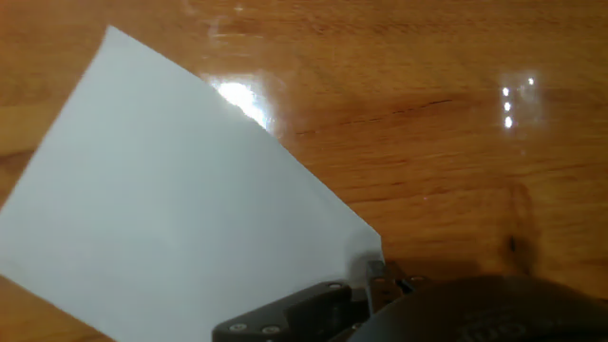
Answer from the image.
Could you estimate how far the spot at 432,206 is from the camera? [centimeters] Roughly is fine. 35 cm
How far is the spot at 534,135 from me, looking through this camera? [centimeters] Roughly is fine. 35 cm
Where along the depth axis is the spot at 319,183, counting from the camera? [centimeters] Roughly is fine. 34 cm
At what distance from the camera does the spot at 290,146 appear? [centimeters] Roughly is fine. 34 cm
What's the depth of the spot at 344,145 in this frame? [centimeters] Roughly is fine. 35 cm
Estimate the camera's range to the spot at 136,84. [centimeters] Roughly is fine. 33 cm
